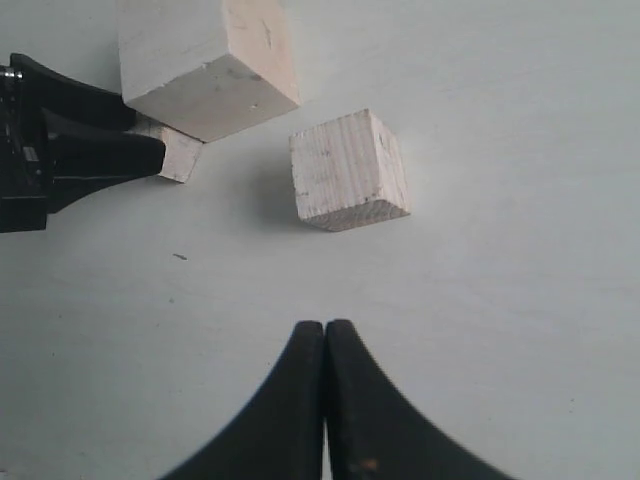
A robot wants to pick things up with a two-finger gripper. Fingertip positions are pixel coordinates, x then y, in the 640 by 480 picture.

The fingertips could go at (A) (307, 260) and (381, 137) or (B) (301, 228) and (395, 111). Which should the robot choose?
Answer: B

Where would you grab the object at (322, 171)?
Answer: [[318, 239], [389, 113]]

